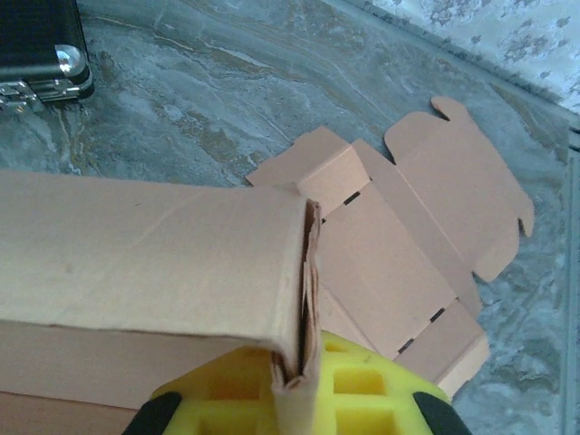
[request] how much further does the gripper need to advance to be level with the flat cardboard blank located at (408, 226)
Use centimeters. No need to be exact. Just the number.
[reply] 25
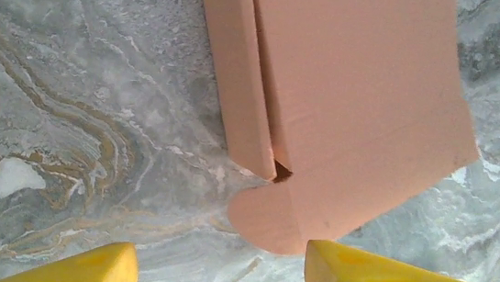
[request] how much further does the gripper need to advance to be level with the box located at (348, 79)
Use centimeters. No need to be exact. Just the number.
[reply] 10
